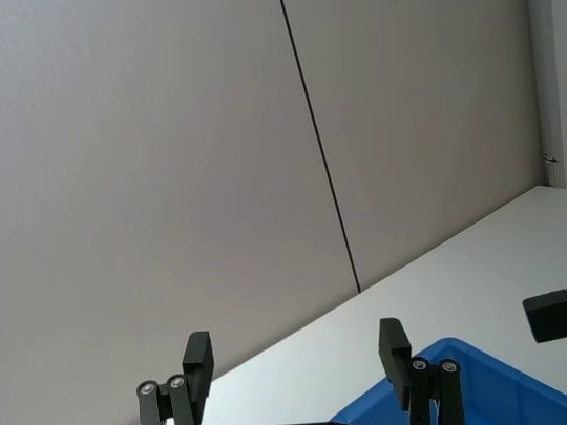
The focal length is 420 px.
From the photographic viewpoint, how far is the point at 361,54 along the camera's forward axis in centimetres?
54.9

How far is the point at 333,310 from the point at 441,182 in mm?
268

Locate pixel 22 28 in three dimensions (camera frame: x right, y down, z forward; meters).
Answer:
(-0.242, -0.171, 0.375)

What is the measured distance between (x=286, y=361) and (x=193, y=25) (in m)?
0.408

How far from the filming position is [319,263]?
22.64 inches

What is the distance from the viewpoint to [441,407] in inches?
5.76

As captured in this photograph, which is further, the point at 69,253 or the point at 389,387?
the point at 69,253

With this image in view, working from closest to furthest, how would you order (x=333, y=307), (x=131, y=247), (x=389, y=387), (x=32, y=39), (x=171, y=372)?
(x=389, y=387) → (x=32, y=39) → (x=131, y=247) → (x=171, y=372) → (x=333, y=307)

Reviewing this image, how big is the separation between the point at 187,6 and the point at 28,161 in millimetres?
228

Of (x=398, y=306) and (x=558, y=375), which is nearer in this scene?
(x=558, y=375)

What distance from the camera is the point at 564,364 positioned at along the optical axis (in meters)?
0.401

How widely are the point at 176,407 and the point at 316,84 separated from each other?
45.2 cm

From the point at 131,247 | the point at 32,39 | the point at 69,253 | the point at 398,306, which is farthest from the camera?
the point at 398,306

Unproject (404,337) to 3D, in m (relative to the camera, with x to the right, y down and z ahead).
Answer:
(0.049, 0.051, 0.169)

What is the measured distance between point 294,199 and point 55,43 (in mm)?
314

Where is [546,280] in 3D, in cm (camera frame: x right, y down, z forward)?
(32.9, 8.5, 51.8)

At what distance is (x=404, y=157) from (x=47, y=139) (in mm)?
464

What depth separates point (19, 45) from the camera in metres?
0.375

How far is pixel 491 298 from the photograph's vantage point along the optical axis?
0.520 metres

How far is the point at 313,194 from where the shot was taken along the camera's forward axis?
551mm

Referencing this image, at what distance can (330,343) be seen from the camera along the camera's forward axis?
0.526 meters

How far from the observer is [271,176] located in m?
0.519

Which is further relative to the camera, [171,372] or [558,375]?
[171,372]
